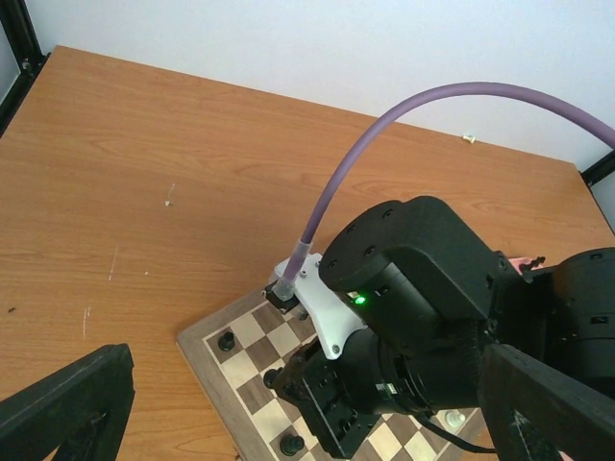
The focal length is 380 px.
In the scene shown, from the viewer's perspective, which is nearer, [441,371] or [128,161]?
[441,371]

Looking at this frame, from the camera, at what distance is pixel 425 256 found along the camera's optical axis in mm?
154

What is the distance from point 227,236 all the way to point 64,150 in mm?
252

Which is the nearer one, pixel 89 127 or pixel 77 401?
pixel 77 401

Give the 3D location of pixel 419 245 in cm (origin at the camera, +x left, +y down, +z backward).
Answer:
(-4.8, 0.5, -15.5)

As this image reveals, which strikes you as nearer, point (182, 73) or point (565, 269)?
point (565, 269)

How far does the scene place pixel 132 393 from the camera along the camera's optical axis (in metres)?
0.10

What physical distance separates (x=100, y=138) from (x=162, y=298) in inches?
10.40

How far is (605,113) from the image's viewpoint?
766 millimetres

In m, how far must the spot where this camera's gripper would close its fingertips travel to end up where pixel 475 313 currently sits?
0.10

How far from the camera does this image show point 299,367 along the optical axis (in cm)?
24.9

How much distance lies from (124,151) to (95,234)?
0.468 ft

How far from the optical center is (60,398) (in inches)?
2.65

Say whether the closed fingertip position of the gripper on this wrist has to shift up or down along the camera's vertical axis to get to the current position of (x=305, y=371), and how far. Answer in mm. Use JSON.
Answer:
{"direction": "down", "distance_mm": 55}

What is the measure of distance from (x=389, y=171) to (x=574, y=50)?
373 mm

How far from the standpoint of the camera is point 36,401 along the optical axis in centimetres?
6.3

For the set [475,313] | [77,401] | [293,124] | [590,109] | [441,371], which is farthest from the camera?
[590,109]

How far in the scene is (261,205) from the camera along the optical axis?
0.56 metres

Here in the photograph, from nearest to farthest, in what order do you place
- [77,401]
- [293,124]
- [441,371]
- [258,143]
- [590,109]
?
[77,401] → [441,371] → [258,143] → [293,124] → [590,109]

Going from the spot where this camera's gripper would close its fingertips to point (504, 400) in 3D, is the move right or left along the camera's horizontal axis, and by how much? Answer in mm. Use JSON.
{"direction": "right", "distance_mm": 44}

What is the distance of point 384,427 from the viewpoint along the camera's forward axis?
41.2 cm

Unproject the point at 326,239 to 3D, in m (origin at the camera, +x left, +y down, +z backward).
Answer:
(-0.033, 0.011, -0.557)

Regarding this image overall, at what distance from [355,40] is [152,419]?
60.9 centimetres

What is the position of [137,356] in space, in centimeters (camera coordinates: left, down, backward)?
(17.8, 13.3, -40.1)

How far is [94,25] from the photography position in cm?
58.5

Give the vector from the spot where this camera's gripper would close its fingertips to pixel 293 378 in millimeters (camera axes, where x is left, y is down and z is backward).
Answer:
(7, 61, -149)

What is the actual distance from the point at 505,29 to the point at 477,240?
1.964 feet
